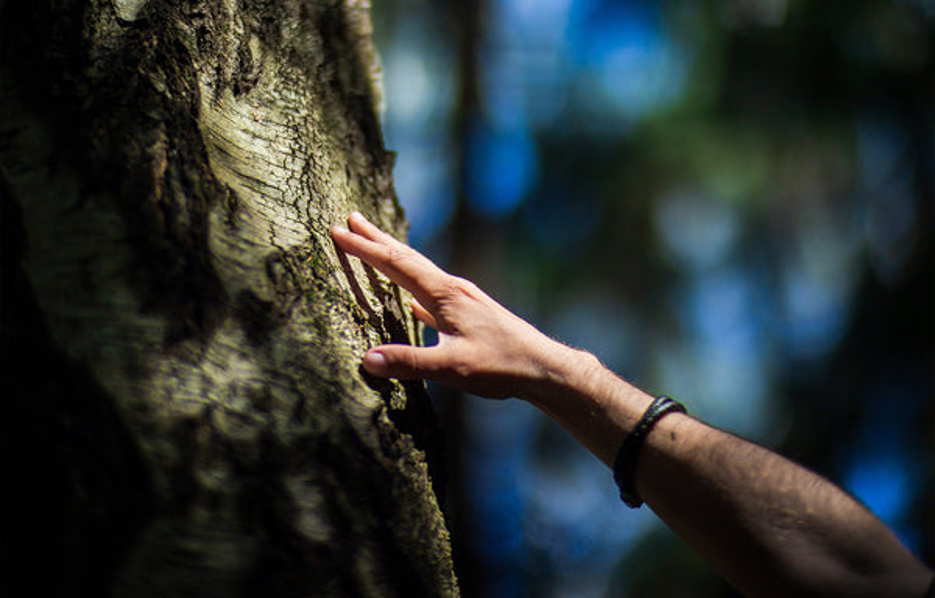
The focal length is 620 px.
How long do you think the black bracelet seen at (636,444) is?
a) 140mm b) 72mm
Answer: b
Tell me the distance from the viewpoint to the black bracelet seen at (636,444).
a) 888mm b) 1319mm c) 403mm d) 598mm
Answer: c
